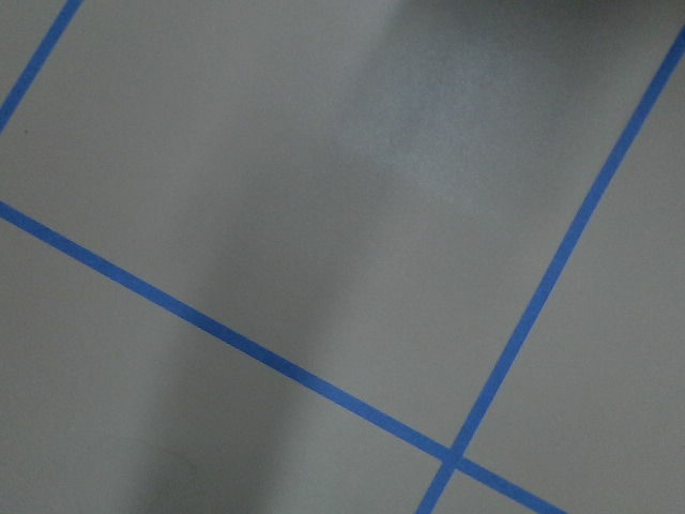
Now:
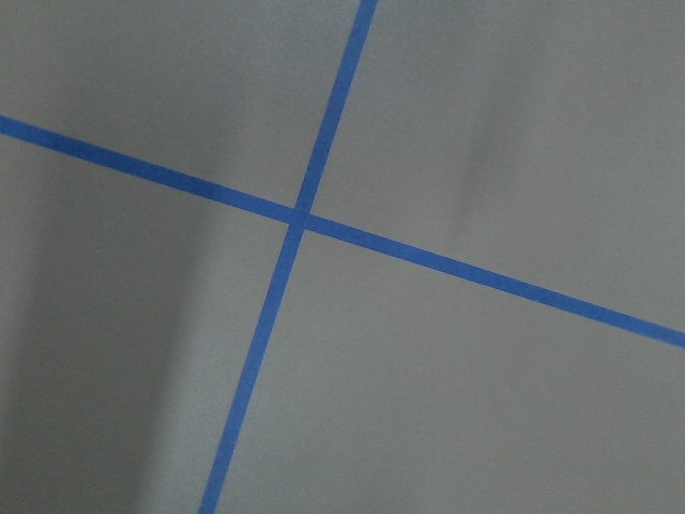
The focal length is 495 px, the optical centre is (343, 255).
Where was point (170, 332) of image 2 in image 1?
out of view
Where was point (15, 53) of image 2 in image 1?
[256, 284]
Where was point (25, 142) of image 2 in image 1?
[246, 355]
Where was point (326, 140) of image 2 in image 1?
[489, 397]
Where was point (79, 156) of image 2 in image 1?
[285, 374]
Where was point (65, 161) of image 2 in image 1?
[273, 375]
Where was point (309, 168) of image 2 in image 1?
[470, 418]
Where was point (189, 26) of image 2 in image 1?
[395, 285]
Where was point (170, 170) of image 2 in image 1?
[354, 398]
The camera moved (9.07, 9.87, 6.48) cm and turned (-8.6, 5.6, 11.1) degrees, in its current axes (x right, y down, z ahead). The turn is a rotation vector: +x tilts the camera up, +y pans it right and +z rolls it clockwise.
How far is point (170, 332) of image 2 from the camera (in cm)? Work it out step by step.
In image 1: out of view, so can't triangulate
Depth by eye ~ 30.5 cm
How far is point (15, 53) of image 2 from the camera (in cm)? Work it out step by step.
In image 1: (256, 284)
Lens distortion: small
With the camera's turn undone = (256, 284) rotated by (8.6, -5.6, -11.1) degrees = (205, 231)
Disparity in x = 205 - 15 = 190 px
Pixels from centre = 205 - 343 = -138 px
Depth = (focal length * move right - pixels from centre * move ahead) / disparity = (495 * 9.07 - (-138) * 6.48) / 190 = (4489.65 - (-894.24)) / 190 = 5383.89 / 190 = 28.3 cm
